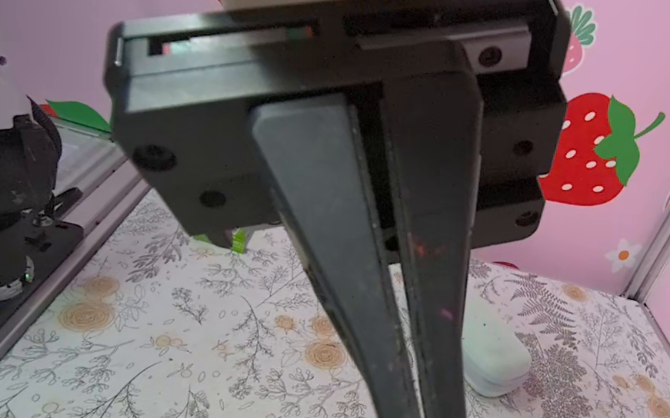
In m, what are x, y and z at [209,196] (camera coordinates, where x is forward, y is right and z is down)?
(0.145, -0.029, -0.002)

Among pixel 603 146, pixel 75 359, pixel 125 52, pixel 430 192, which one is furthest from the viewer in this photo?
pixel 603 146

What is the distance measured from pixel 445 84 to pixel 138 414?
40.9cm

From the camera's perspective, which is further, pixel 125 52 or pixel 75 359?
pixel 75 359

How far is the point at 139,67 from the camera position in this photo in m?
0.120

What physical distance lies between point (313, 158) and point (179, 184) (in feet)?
0.122

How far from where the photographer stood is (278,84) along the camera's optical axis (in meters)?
0.112

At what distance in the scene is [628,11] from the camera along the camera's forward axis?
2.055 ft

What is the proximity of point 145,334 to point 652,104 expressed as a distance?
674 millimetres

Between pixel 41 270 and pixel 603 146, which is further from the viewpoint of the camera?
pixel 603 146

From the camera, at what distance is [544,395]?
520 mm

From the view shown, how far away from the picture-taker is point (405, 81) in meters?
0.108

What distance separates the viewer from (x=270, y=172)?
4.27 inches

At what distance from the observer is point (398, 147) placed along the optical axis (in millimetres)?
104

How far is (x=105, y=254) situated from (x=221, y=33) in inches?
20.29

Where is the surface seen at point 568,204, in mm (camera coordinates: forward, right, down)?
(744, 358, -10)

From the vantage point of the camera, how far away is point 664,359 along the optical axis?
61.0 centimetres

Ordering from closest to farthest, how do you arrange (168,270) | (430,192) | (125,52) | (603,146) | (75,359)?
(430,192)
(125,52)
(75,359)
(168,270)
(603,146)

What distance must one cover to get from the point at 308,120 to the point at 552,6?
6.4 centimetres

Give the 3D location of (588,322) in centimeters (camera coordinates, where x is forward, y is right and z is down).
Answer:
(65.2, 35.1, 14.6)

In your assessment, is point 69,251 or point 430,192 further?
point 69,251

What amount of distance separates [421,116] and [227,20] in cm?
4.7

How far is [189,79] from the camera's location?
0.116 meters
